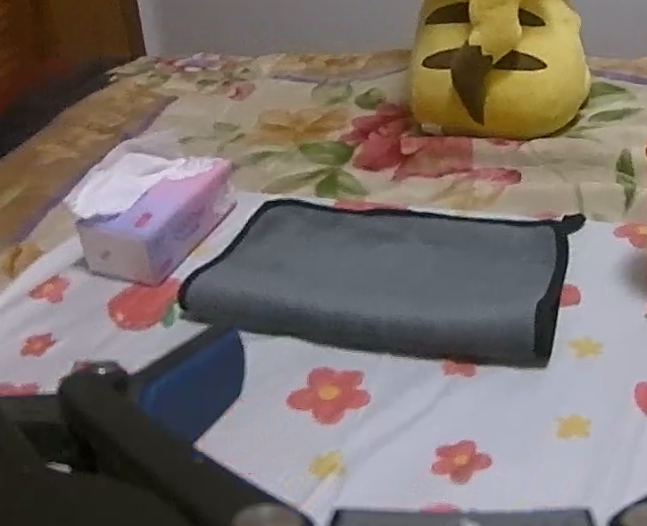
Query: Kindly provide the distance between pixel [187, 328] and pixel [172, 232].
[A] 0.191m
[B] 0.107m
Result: [B] 0.107m
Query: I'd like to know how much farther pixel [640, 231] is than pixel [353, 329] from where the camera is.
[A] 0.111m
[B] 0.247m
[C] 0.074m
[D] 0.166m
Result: [C] 0.074m
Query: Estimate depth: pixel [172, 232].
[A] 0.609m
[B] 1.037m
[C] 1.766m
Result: [A] 0.609m
